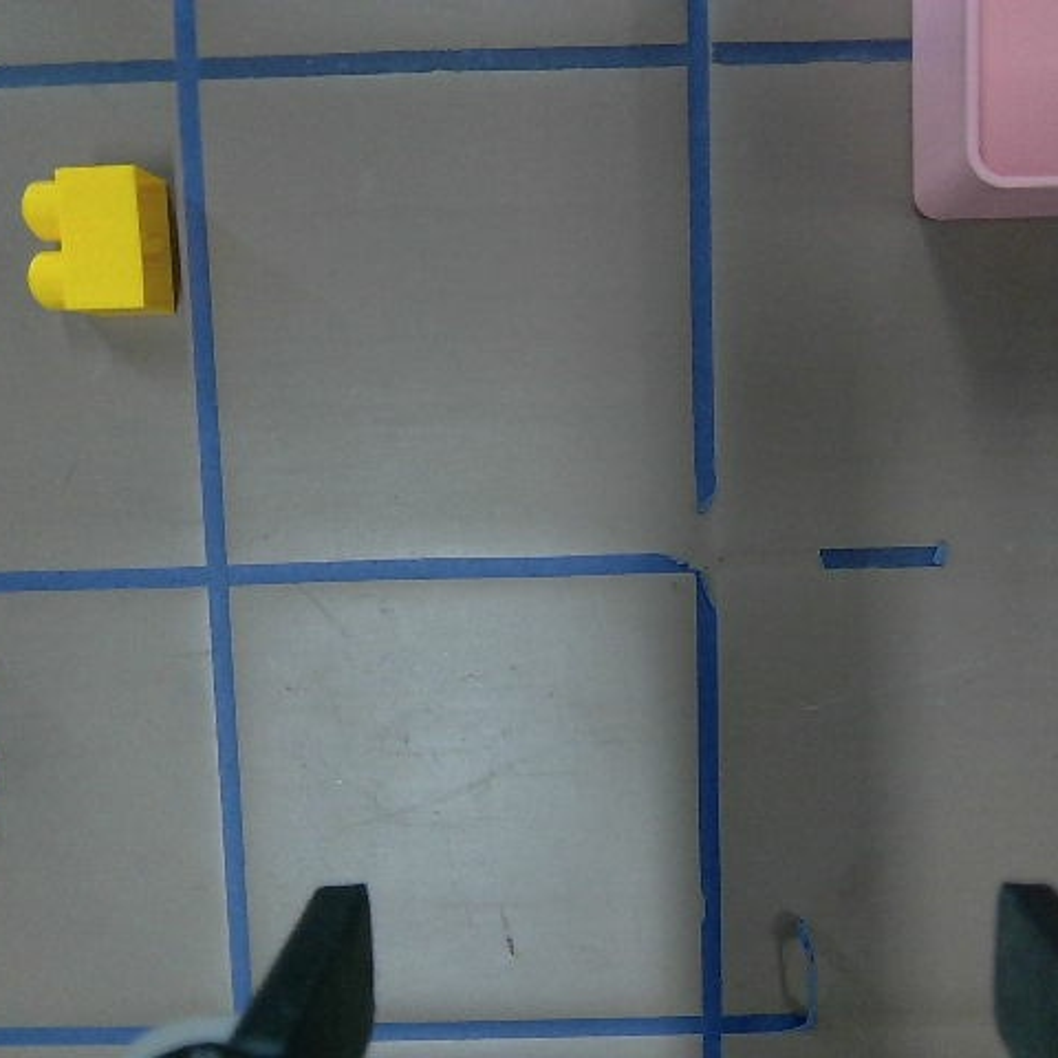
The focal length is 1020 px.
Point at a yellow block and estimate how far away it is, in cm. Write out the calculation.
Pixel: (109, 210)
Edges: (98, 166), (98, 314)
Size in pixels = 314 - 166 = 148 px
Physical size: about 6.5 cm
Distance = focal length * physical size / size in pixels = 1020 * 6.5 / 148 = 44.8 cm
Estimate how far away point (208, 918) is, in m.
0.52
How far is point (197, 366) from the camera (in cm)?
49.6
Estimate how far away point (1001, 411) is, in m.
0.49
